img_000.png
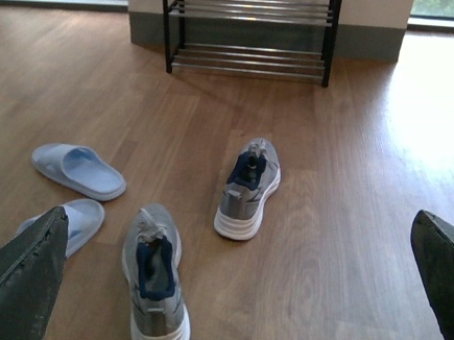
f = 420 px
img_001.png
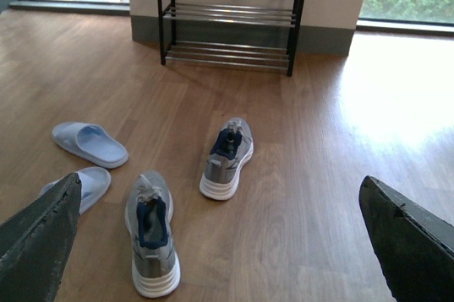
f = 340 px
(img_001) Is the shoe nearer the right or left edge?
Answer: left
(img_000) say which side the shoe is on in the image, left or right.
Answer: left
